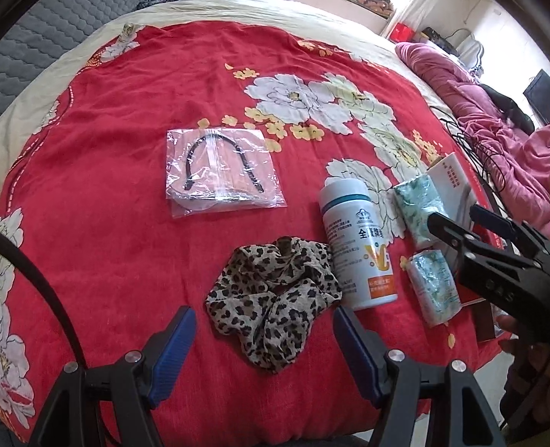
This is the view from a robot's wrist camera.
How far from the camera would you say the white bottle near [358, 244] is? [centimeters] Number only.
17.1
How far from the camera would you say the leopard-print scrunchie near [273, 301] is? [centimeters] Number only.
15.2
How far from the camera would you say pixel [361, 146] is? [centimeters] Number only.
28.8
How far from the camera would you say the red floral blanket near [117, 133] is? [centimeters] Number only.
19.7
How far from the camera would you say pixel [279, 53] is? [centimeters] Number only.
39.1
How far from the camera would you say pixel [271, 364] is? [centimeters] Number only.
13.2
